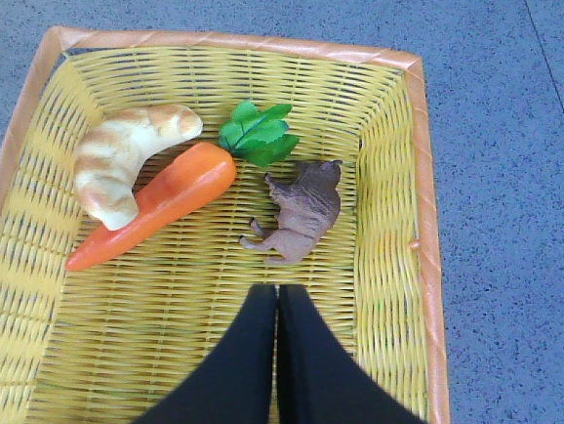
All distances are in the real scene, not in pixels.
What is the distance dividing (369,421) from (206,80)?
348mm

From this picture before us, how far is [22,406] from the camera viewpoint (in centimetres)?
31.5

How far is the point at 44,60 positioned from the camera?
34.8 cm

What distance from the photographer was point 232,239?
1.215 feet

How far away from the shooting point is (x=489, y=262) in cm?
38.6

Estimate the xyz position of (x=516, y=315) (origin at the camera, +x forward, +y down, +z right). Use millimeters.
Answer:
(373, 78, 179)

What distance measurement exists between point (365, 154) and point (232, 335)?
1.061 ft

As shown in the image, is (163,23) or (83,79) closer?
(83,79)

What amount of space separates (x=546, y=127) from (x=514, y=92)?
42 millimetres

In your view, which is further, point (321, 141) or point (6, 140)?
point (321, 141)

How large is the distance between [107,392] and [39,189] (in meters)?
0.15

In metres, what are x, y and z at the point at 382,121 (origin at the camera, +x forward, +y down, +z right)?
(0.384, -0.072, 0.080)

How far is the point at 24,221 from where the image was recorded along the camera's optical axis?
1.055ft

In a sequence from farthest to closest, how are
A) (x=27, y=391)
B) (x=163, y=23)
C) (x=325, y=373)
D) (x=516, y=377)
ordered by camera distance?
(x=163, y=23)
(x=516, y=377)
(x=27, y=391)
(x=325, y=373)

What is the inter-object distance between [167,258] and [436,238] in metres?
0.20

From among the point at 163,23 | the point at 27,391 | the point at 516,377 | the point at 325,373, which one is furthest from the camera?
the point at 163,23

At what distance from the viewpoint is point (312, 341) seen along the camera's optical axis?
0.09 meters

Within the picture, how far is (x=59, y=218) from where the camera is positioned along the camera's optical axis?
1.140 feet

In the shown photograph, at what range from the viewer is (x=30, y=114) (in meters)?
0.33

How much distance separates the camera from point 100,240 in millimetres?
342

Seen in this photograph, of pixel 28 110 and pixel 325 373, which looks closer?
pixel 325 373

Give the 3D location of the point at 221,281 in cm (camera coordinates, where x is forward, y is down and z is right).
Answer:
(36.0, 5.2, -4.6)

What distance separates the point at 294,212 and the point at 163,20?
0.771ft
